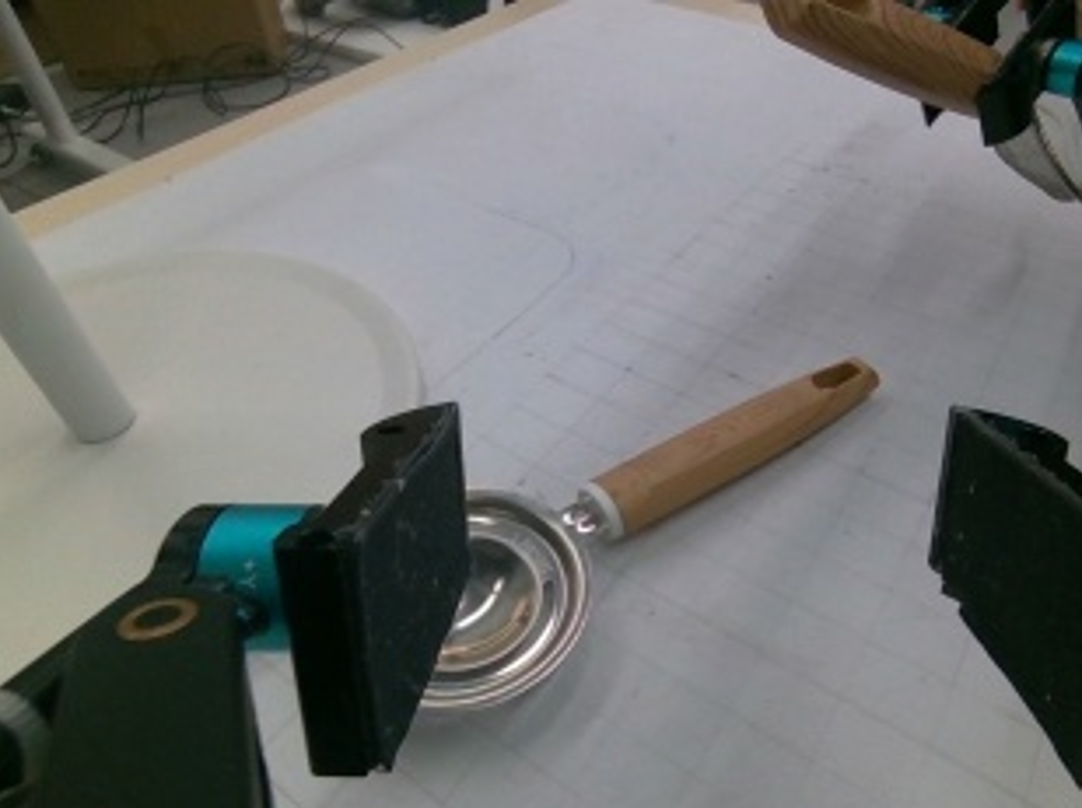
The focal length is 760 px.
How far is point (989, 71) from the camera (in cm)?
22.0
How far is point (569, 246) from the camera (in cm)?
35.5
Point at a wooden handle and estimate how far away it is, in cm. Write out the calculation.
Position in the image: (695, 463)
Opposite edges: (723, 414), (751, 466)
Apparent size = √((751 − 723)² + (466 − 414)²) = 59 px
Actual size ≈ 1.9 cm
Distance from the camera = focal length × actual size ÷ apparent size = 760 × 1.9 ÷ 59 = 24.5 cm
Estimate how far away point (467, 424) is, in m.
0.27
